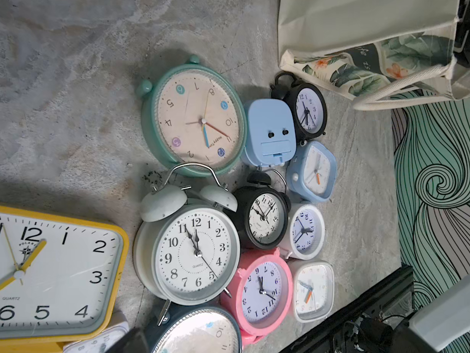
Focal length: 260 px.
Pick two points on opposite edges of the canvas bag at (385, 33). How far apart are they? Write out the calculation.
Real size ≈ 25.6 cm
Edges: (278, 33), (454, 33)
Size in pixels = 454 - 278 = 176 px
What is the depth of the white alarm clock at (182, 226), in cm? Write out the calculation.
Real size ≈ 13.3 cm
Edges: (164, 182), (211, 299)
Size in pixels = sqrt((211 - 164)^2 + (299 - 182)^2) = 126 px
Distance = focal length * real size / size in pixels = 260 * 13.3 / 126 = 27.4 cm
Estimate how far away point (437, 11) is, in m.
0.274
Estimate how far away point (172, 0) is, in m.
0.324
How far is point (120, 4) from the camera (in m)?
0.287
